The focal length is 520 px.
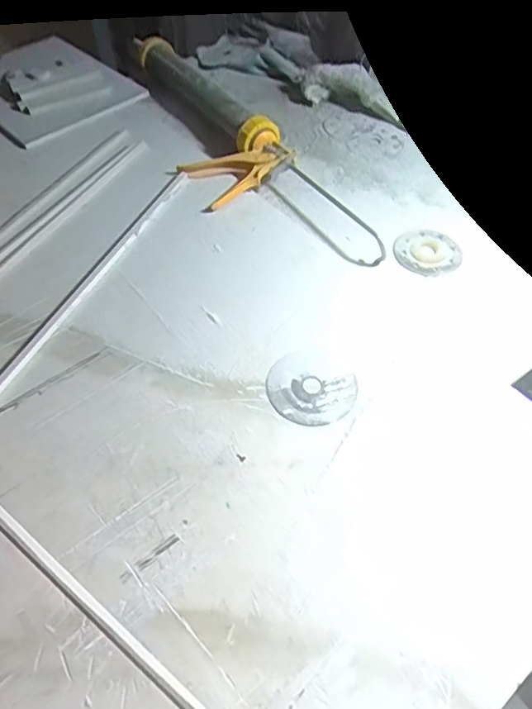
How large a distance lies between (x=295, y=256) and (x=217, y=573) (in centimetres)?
40.5

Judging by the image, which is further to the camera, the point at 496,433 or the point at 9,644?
the point at 496,433

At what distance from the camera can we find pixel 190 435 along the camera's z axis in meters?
0.53

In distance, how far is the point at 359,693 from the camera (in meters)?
0.40

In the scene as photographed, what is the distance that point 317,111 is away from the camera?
35.06 inches

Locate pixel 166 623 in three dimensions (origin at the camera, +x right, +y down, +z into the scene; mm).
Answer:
(-82, 221, 431)

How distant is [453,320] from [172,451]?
365mm

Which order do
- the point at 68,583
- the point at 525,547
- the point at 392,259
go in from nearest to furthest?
the point at 68,583 → the point at 525,547 → the point at 392,259

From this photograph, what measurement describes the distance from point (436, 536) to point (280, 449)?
0.16 m

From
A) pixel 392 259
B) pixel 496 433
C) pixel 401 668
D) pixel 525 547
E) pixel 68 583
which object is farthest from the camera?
pixel 392 259

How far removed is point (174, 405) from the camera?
1.801 feet

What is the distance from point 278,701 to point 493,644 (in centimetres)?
17.7

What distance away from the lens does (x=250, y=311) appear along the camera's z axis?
62.9 cm

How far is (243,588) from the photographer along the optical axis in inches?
17.57

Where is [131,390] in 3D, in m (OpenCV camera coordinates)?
(-0.144, 0.039, 0.563)

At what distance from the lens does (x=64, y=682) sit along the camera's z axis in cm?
40.7

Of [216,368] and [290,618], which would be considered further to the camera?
[216,368]

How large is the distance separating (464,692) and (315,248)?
1.672 ft

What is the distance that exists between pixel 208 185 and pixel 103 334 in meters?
0.28

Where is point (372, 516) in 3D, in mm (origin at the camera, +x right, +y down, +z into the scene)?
(98, 149, 483)

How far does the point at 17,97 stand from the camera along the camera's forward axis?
0.88m

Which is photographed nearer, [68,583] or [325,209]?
[68,583]

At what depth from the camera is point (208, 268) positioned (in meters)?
0.67
